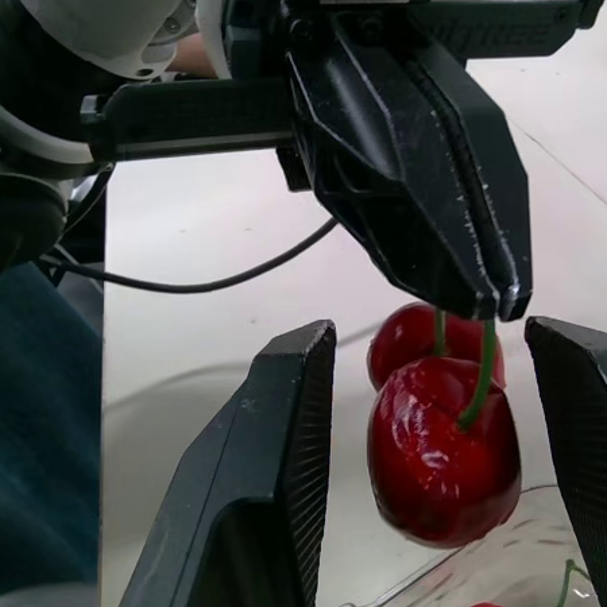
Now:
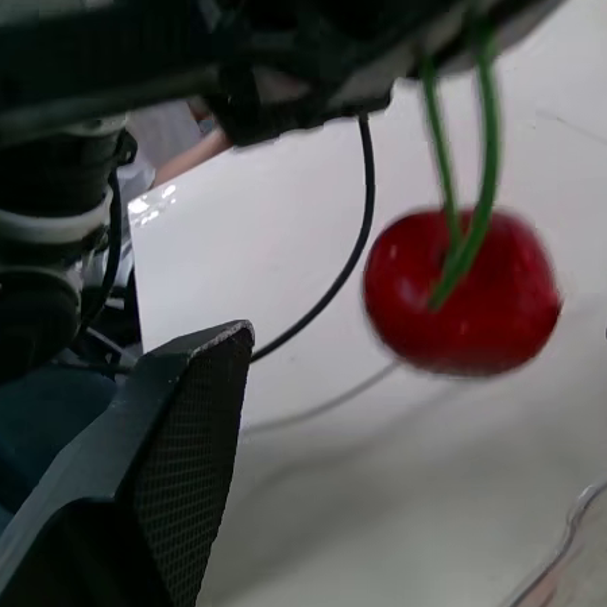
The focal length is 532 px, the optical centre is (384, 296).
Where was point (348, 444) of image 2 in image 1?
hidden
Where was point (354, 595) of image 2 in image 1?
hidden
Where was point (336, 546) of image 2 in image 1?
hidden
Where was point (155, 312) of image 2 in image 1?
[123, 246]
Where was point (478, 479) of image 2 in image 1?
hidden
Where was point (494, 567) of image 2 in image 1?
[404, 545]
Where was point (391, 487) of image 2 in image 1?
hidden
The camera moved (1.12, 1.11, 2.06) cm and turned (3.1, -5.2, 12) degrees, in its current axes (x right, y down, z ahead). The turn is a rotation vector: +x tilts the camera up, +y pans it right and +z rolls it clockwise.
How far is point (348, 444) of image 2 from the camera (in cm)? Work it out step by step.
Same point in image 1: hidden, so can't triangulate
Depth ≈ 29.2 cm
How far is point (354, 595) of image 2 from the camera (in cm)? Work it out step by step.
Same point in image 1: hidden, so can't triangulate
Depth ≈ 23.6 cm
